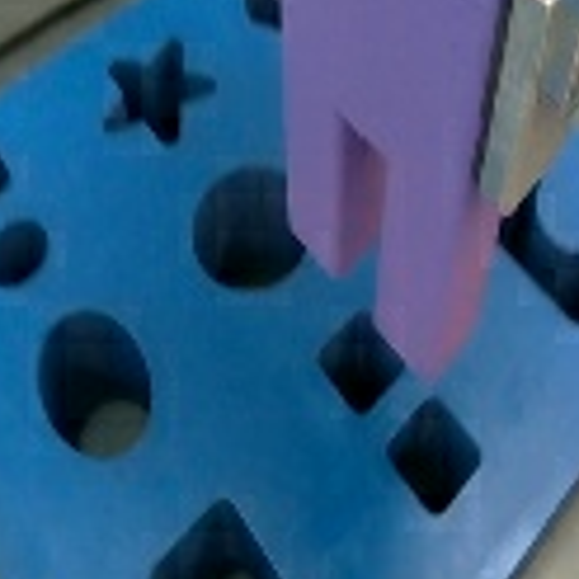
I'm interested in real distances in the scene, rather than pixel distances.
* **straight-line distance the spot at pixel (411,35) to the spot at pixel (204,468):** 5.2 inches
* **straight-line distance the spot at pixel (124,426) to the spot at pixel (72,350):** 1.3 inches
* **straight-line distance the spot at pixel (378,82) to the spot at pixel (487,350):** 4.6 inches
